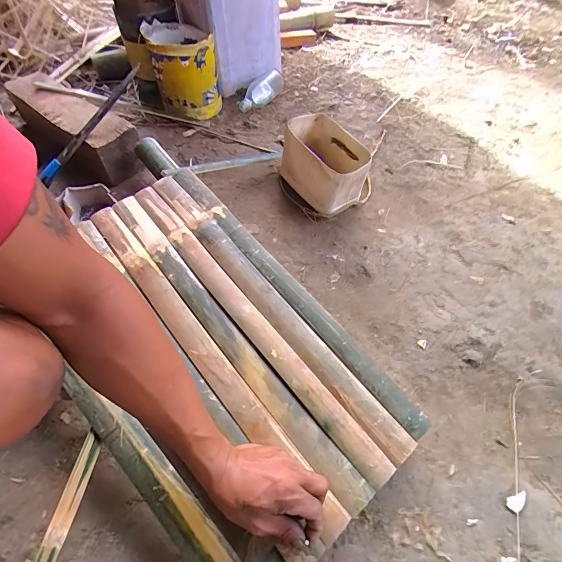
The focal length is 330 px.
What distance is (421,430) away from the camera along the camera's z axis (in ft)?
1.433

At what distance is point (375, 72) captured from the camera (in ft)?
3.711

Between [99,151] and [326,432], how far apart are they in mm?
700

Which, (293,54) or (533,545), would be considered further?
(293,54)

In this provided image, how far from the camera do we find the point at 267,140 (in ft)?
2.831

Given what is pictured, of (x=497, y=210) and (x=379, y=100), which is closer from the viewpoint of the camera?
(x=497, y=210)

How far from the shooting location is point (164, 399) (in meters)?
0.311

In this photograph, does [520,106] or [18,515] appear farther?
[520,106]

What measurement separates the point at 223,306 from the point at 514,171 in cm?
84.9

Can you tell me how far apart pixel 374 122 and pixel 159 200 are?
0.628m

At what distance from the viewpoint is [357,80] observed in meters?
1.067

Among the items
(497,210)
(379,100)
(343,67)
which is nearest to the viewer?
(497,210)

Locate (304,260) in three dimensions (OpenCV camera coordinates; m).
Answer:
(0.046, -0.041, 0.654)

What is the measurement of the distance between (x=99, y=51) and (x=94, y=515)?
1.247 metres

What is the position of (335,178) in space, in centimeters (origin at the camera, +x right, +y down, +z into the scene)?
(10.2, -19.1, 61.9)

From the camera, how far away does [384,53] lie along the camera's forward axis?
1.282 m

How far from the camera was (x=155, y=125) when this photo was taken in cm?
90.4

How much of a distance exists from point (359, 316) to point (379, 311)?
0.130 feet

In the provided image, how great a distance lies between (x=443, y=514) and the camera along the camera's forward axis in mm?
445

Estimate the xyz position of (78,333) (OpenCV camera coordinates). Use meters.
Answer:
(-0.166, 0.043, 0.272)

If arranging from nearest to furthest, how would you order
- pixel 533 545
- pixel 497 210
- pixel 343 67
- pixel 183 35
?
1. pixel 533 545
2. pixel 497 210
3. pixel 183 35
4. pixel 343 67

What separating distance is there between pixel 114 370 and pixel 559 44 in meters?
2.105

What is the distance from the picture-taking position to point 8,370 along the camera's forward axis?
0.203 metres
